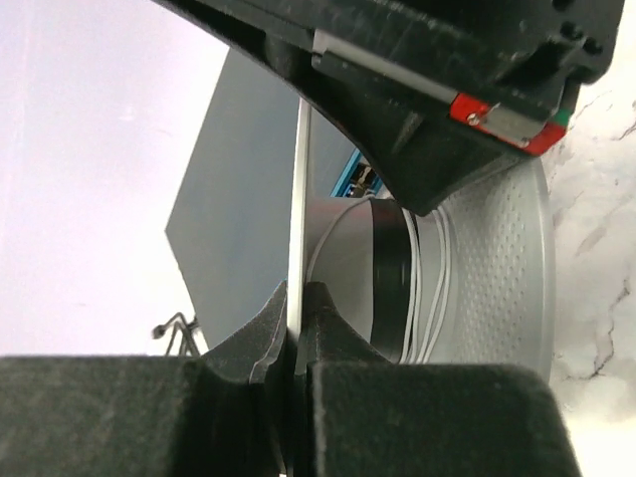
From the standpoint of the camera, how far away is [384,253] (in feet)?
0.523

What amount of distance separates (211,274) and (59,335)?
374 millimetres

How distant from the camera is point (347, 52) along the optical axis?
0.254 ft

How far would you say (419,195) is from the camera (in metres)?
0.132

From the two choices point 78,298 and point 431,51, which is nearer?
point 431,51

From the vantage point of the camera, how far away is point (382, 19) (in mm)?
66

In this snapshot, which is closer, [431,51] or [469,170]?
[431,51]

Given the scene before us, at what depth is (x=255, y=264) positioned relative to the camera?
381mm

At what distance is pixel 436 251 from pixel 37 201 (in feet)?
1.890

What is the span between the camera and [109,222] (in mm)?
601

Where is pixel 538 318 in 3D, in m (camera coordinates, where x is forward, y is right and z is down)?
(0.103, 0.058, 0.021)

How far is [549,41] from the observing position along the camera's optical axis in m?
0.063

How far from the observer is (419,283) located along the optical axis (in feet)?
0.513

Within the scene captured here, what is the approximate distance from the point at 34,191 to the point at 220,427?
0.614 metres

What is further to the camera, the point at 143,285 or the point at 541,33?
the point at 143,285

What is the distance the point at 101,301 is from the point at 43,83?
341mm

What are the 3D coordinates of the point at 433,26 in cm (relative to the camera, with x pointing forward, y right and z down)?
(6.3, 1.8, -3.4)
